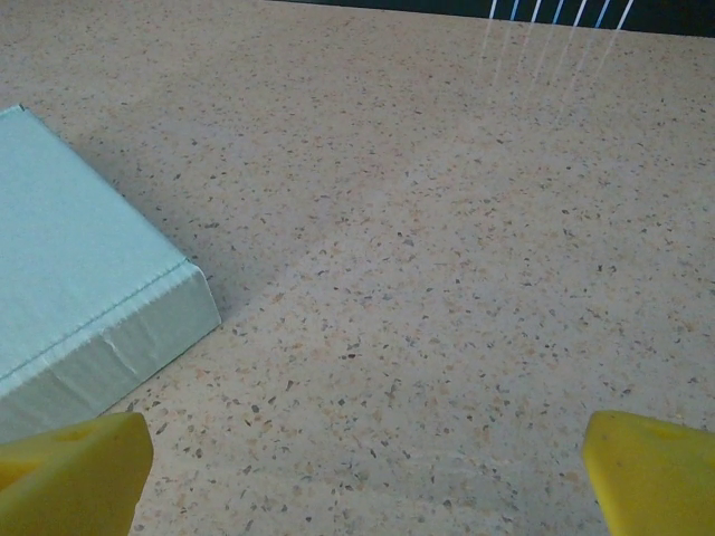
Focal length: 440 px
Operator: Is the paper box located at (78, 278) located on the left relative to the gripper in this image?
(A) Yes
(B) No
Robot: (A) Yes
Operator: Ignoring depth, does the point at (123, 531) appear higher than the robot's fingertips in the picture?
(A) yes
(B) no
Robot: (B) no
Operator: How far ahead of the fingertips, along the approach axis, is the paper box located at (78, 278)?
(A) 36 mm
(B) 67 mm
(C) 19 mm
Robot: (B) 67 mm
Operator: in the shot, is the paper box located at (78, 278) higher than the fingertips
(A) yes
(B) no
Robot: (A) yes
